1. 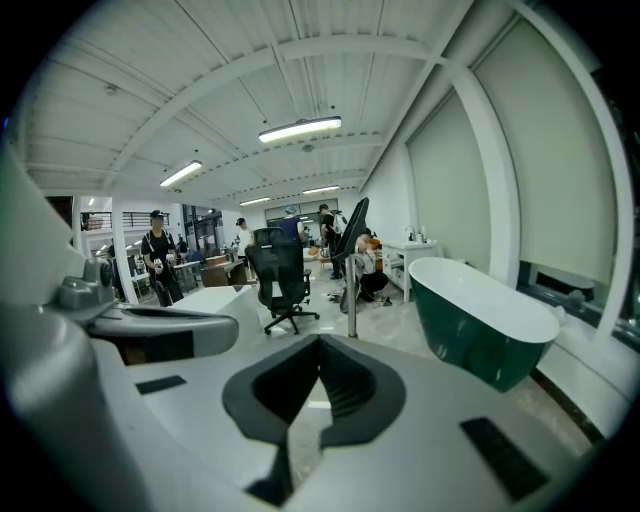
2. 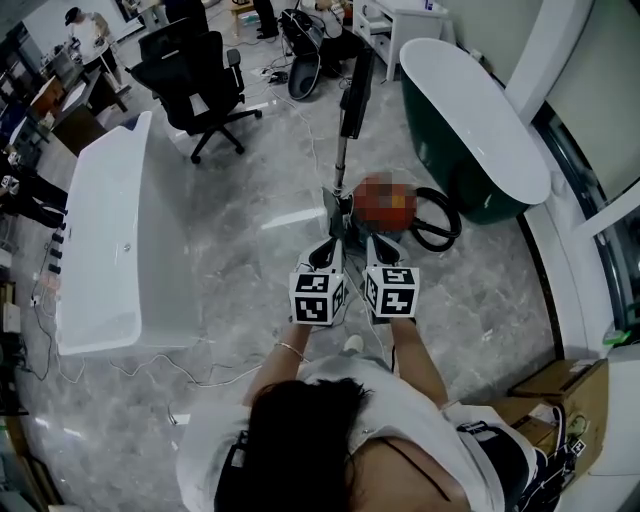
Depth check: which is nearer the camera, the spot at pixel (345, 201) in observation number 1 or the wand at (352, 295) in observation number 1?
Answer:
the wand at (352, 295) in observation number 1
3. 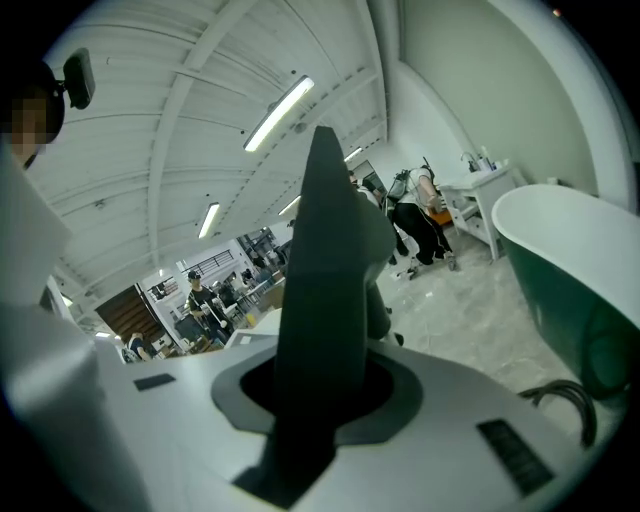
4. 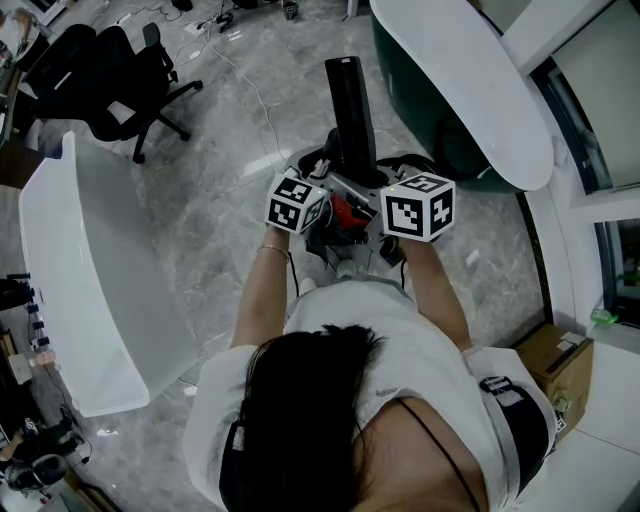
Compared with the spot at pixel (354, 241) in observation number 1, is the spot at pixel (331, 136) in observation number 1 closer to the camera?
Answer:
no
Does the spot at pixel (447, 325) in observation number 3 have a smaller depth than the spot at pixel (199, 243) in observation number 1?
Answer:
yes
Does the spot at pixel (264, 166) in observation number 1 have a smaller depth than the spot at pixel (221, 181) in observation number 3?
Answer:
no
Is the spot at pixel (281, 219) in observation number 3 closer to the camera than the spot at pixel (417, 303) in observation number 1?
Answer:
no
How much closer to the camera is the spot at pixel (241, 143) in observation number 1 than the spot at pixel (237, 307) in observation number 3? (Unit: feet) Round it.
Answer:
6 ft
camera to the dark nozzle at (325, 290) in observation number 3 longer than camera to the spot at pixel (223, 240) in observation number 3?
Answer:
no
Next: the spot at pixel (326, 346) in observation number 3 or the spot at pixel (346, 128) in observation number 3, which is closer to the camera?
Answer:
the spot at pixel (326, 346) in observation number 3
